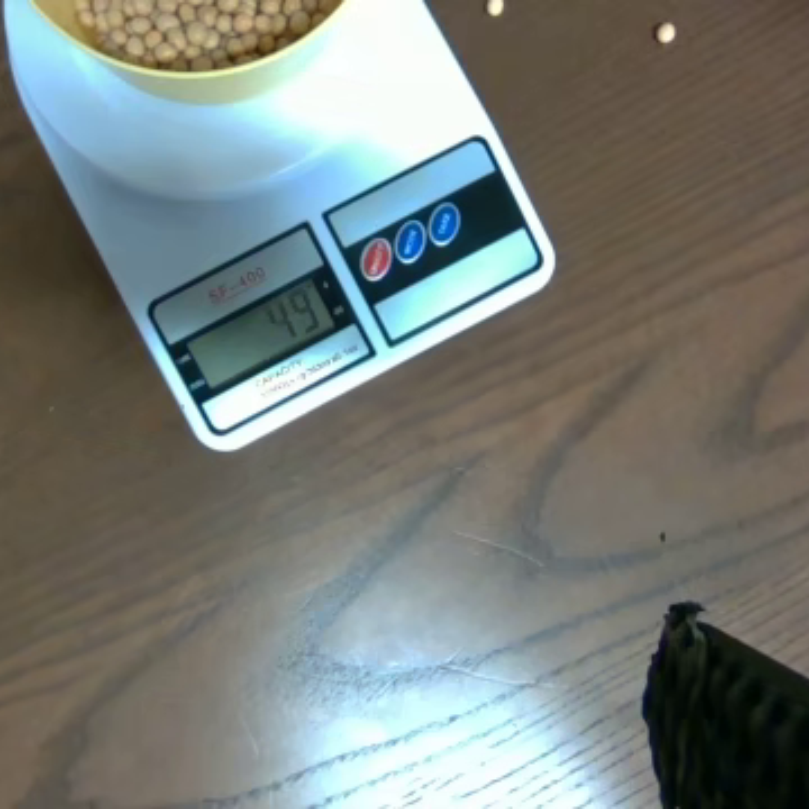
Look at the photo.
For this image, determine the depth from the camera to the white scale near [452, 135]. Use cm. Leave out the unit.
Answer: 27.1
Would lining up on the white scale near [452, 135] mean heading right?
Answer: Yes
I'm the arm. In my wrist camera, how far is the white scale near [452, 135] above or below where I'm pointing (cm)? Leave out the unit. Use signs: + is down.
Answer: -4.3
